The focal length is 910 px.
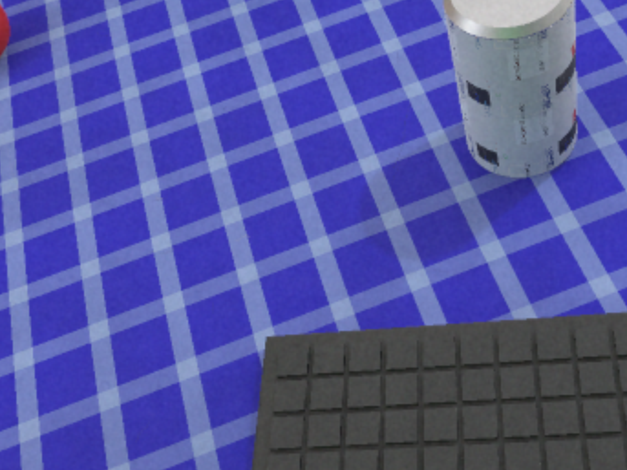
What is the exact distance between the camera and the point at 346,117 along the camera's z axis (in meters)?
0.58

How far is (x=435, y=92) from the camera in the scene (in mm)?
577

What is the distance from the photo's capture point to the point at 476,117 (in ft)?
1.62

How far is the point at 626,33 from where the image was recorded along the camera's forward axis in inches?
22.27

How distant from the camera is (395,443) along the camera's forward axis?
44.2 cm

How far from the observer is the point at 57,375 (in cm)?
53.0

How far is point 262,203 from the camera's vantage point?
1.842 ft
